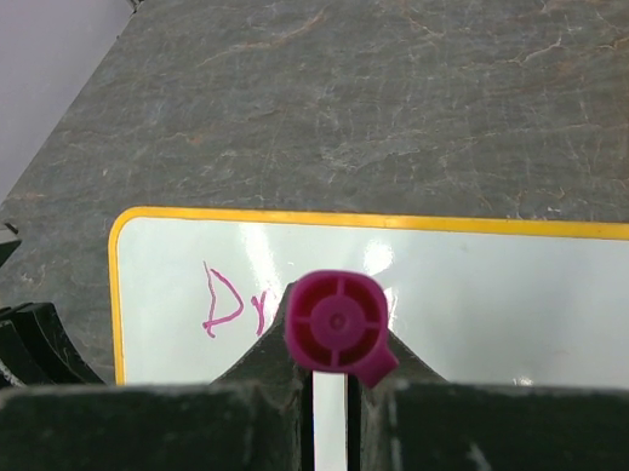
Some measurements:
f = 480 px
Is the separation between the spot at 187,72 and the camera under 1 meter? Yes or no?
Yes.
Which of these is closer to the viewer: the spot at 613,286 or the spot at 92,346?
Of the spot at 613,286 and the spot at 92,346, the lower depth value goes to the spot at 613,286.
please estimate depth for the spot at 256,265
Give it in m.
The scene depth at the spot at 256,265 is 0.233 meters.
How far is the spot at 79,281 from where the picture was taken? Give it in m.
The spot at 79,281 lies at roughly 0.511 meters from the camera.
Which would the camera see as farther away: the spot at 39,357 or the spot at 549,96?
In terms of distance to the camera, between the spot at 39,357 and the spot at 549,96 the larger belongs to the spot at 549,96.
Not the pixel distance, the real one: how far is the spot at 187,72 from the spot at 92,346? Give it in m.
In the real scene, the spot at 187,72 and the spot at 92,346 are separated by 0.360 meters, point to point.
